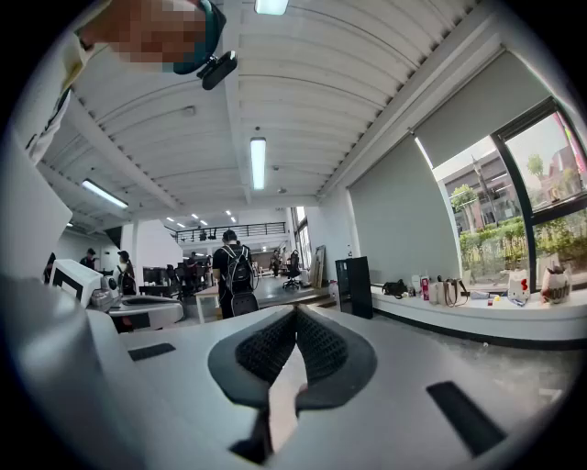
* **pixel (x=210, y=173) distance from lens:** 2.3 m
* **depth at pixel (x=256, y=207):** 3.5 m
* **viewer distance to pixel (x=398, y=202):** 1.8 m
